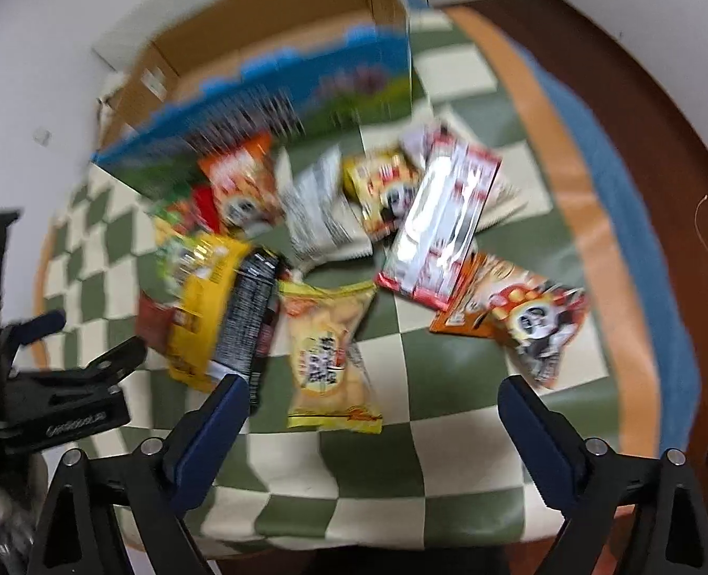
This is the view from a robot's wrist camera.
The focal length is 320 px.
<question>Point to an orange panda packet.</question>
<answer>(522, 317)</answer>
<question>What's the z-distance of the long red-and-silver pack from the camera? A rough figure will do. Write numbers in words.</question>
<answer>Twenty-three centimetres.</answer>
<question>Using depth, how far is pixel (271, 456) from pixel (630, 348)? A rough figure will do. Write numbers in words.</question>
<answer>Thirty centimetres.</answer>
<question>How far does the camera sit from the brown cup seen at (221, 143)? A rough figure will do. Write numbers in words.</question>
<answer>Can't see any brown cup.</answer>
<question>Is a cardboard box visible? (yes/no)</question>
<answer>Yes.</answer>
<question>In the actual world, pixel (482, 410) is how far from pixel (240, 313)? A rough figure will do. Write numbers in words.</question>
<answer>Twenty centimetres.</answer>
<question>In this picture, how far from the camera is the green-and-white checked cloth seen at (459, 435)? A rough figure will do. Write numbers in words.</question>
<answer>Twenty centimetres.</answer>
